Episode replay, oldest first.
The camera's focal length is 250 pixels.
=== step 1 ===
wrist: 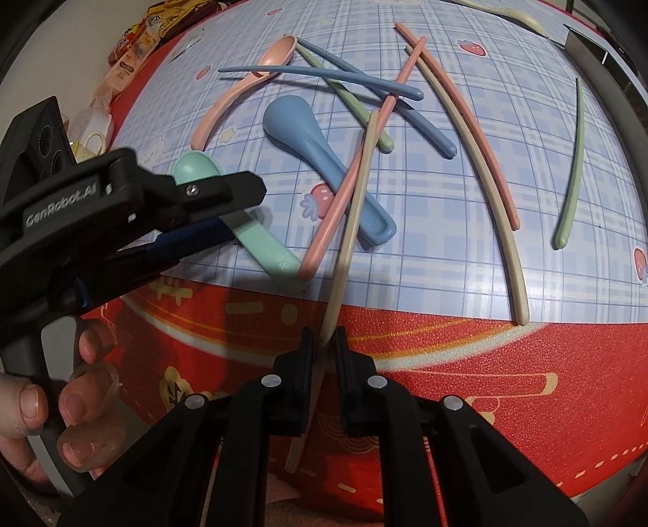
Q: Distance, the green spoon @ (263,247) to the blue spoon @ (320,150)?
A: 2.7 inches or so.
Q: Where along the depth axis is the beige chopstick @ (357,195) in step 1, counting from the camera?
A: Approximately 4.8 inches.
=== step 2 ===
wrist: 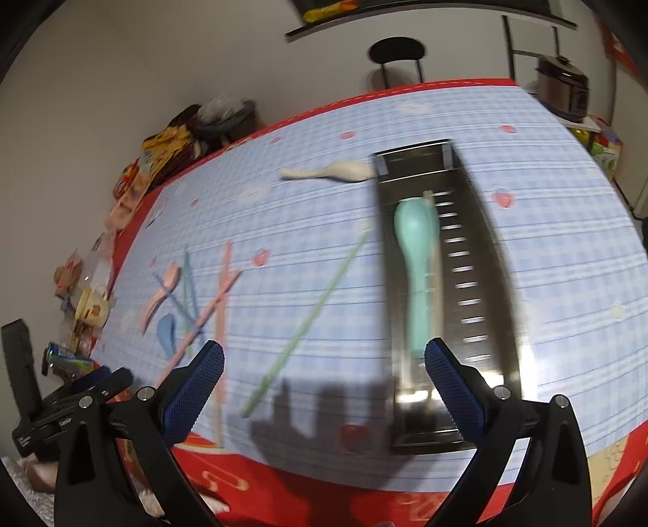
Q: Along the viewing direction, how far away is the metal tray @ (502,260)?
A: It's 5.8 inches away.
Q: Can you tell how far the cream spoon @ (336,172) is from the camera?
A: Around 12.3 inches.
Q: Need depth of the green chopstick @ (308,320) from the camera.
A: Somewhere near 9.3 inches.
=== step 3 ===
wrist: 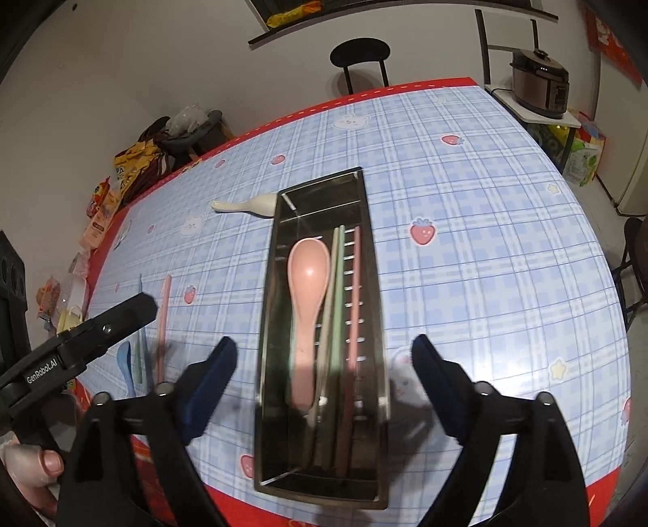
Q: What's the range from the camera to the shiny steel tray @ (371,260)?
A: Its depth is about 7.1 inches.
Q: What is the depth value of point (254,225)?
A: I'd estimate 12.4 inches.
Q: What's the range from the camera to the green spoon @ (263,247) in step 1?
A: The camera is 5.2 inches from the green spoon @ (263,247) in step 1.
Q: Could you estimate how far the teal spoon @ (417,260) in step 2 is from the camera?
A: That's 7.9 inches.
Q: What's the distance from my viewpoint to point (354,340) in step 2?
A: Estimated at 8.2 inches.
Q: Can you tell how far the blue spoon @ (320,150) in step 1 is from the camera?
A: The depth is 5.5 inches.
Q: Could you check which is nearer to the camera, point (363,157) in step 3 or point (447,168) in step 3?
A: Going with point (447,168) in step 3.
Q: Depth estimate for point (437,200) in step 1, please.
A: Its depth is about 4.8 inches.
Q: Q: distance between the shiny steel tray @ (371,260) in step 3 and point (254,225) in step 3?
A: The distance is about 7.4 inches.
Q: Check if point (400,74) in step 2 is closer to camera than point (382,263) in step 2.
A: Nope.
